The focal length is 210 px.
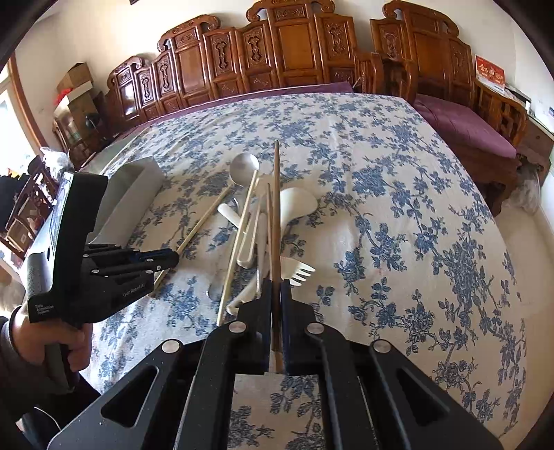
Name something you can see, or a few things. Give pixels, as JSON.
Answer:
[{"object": "dark brown chopstick", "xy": [276, 208]}]

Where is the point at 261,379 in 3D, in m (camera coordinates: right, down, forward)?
(-0.011, 0.121, 0.146)

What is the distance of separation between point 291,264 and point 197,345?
13.9cm

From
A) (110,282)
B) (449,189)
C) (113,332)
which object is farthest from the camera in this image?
(449,189)

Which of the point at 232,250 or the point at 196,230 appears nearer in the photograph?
the point at 232,250

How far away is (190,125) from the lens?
55.6 centimetres

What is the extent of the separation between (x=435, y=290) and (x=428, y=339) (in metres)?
0.049

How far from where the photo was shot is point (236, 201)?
0.281 metres

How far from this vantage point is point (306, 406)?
0.414 ft

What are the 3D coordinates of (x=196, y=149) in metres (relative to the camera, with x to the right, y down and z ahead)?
(-0.172, -0.184, 0.419)

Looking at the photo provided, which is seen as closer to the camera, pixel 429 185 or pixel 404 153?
pixel 429 185

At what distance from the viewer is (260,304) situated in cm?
9.7

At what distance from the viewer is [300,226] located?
0.239 metres

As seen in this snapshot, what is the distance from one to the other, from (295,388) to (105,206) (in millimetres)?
443

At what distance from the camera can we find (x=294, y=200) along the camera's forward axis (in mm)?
233

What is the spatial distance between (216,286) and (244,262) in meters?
0.039

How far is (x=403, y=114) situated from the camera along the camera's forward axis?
0.401 meters

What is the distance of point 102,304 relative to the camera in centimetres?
10.7
